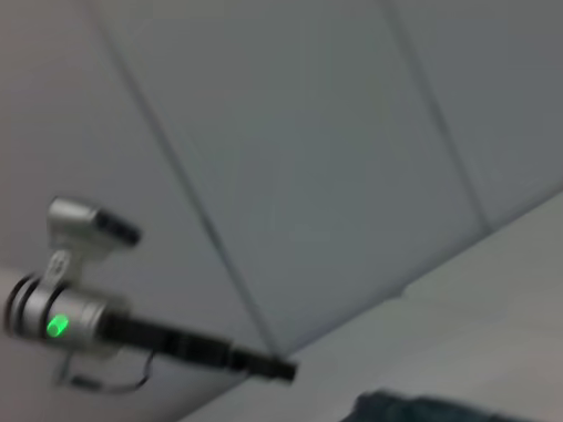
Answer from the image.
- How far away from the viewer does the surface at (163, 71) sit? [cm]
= 93.8
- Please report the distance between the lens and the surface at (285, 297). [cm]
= 102.3
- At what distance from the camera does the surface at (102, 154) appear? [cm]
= 92.9
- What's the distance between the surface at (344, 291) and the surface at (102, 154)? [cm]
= 41.7
